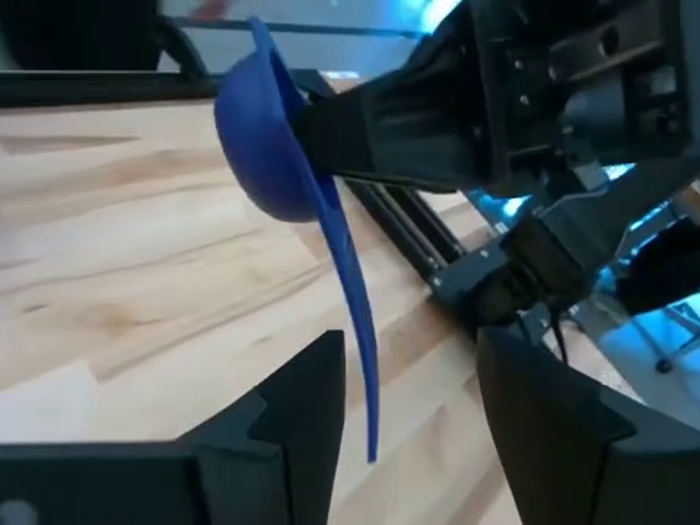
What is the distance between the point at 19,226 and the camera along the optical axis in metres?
0.35

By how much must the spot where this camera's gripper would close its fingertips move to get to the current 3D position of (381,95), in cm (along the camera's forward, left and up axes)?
(5.3, 0.3, 7.7)

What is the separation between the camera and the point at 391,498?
0.36 m

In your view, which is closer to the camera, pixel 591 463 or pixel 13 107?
pixel 591 463

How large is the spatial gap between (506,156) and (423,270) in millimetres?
397

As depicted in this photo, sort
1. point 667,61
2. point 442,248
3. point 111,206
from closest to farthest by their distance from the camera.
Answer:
1. point 667,61
2. point 111,206
3. point 442,248

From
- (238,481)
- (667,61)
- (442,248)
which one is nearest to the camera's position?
(238,481)

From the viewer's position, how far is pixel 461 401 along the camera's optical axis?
0.47 meters

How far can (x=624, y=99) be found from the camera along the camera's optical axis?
12.4cm

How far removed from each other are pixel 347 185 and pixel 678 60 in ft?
1.64

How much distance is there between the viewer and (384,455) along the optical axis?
0.38 metres

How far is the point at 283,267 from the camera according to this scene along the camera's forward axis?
0.46 metres

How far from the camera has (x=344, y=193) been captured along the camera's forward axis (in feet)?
1.92

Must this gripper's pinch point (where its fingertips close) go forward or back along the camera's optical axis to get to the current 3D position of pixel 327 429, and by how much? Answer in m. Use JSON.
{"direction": "back", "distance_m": 0.027}

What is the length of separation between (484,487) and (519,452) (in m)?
0.38

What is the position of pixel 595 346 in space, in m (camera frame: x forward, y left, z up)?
(0.623, -0.333, -0.114)

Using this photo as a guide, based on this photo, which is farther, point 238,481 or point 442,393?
point 442,393

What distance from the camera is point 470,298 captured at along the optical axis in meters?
0.52

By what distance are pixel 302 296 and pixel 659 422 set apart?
394 millimetres

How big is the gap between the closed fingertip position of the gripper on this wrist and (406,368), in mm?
358

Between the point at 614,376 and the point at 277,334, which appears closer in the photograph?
the point at 277,334

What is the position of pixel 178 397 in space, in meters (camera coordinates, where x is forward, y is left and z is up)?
(0.329, 0.118, -0.093)

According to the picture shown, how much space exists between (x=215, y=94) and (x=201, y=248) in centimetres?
22.9

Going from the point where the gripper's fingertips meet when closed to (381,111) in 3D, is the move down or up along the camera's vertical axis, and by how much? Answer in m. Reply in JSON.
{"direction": "up", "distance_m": 0.072}

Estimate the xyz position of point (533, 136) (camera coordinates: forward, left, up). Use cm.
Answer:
(15.4, -6.1, 4.2)

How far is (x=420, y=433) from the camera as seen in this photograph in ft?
1.36

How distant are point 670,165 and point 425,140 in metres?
0.37
